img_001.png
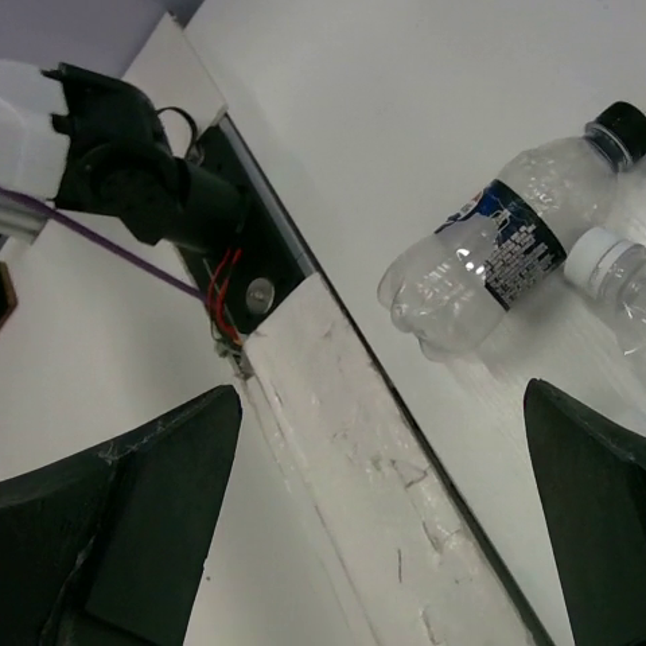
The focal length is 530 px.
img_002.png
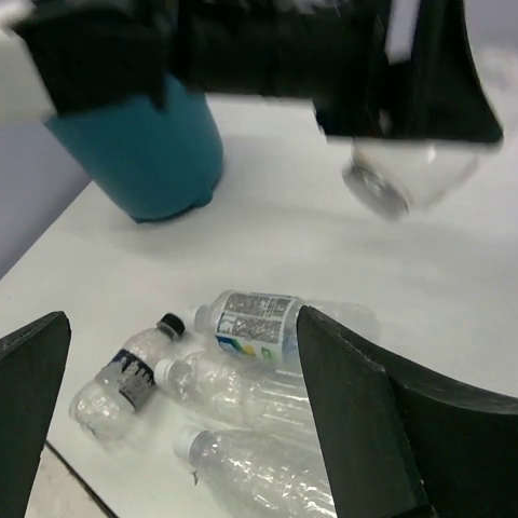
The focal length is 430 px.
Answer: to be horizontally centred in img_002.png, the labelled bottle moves right.
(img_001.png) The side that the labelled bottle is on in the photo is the right.
